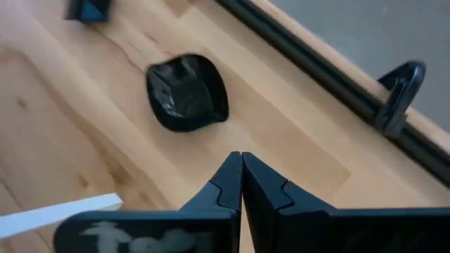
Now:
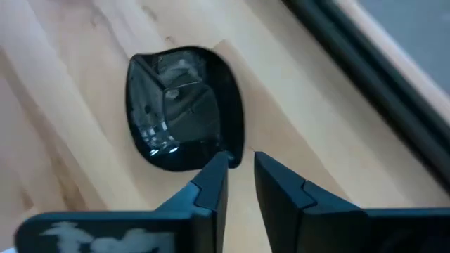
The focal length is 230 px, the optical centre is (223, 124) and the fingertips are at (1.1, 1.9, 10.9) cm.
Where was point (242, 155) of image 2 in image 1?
[228, 115]
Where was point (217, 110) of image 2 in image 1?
[208, 93]
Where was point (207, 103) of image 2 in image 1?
[201, 90]
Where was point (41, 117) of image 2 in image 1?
[82, 120]
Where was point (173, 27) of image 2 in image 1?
[166, 44]
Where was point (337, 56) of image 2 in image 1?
[282, 50]
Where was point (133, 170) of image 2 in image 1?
[158, 142]
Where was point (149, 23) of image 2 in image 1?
[151, 43]
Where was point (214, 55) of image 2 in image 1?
[201, 58]
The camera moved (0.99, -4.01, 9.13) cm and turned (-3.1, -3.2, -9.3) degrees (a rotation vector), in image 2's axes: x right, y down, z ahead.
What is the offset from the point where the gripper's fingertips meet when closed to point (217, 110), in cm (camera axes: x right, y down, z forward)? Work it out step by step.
In image 1: (208, 93)
Lens distortion: small
Corrected for the turn = (208, 93) rotated by (3.1, 3.2, 9.3) degrees = (227, 79)
Shift in y = 79 - 110 = -31 px
Pixels from centre = 79 - 124 = -45 px
Depth = (focal length * move down - pixels from centre * move ahead) / shift = (230 * (-4.01) - (-45) * 9.13) / (-31) = (-922.3 - (-410.85)) / (-31) = -511.45 / (-31) = 16.5 cm
Right of the camera = (x - centre x) * depth / focal length = (217 - 223) * 16.5 / 230 = -0.4 cm
Down from the camera = (y - centre y) * depth / focal length = (110 - 124) * 16.5 / 230 = -1.0 cm
From the fingertips = (right, down, depth) - fingertips = (-0.4, -1.0, 16.5) - (1.1, 1.9, 10.9) = (-1.5, -2.9, 5.6) cm
Between the fingers? no
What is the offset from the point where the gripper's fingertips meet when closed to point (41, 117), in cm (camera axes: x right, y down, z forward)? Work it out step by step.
In image 1: (82, 120)
Lens distortion: small
Corrected for the turn = (82, 120) rotated by (3.1, 3.2, 9.3) degrees = (102, 87)
Shift in x = 102 - 41 = 61 px
Pixels from centre = 102 - 223 = -121 px
Depth = (focal length * move right - pixels from centre * move ahead) / shift = (230 * 0.99 - (-121) * 9.13) / 61 = (227.7 - (-1104.73)) / 61 = 1332.43 / 61 = 21.8 cm
Right of the camera: about -17.6 cm
Down from the camera: about -0.8 cm
From the fingertips = (right, down, depth) - fingertips = (-17.6, -0.8, 21.8) - (1.1, 1.9, 10.9) = (-18.7, -2.7, 10.9) cm
Between the fingers? no
